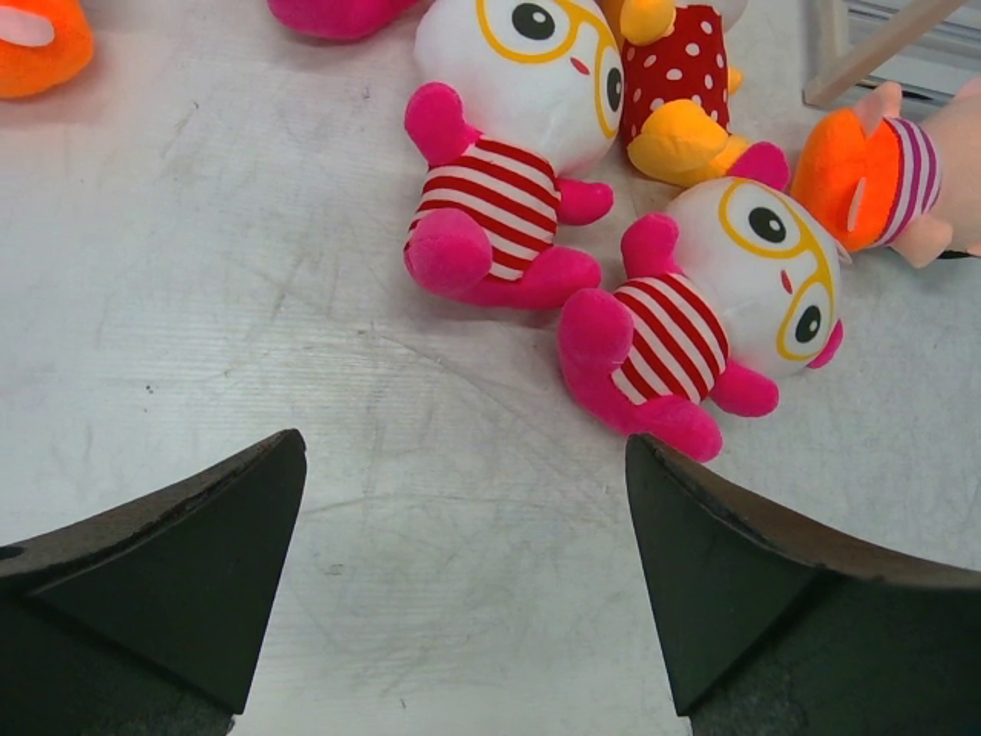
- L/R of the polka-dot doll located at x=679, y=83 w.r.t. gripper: right
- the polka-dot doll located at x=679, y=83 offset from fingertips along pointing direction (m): 0.25
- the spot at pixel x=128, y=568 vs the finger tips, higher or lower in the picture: lower
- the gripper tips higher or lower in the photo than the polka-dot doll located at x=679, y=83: lower
